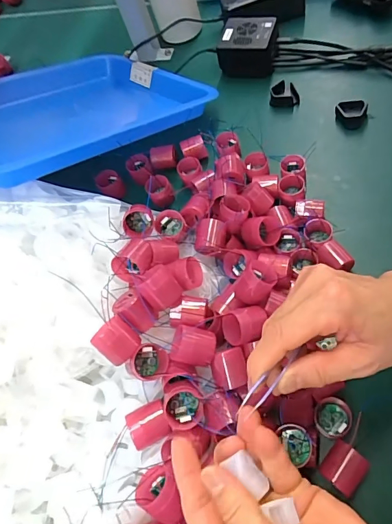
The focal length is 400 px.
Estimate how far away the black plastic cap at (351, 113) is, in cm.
52.0
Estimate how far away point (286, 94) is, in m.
0.552
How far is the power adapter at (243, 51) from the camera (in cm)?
60.0
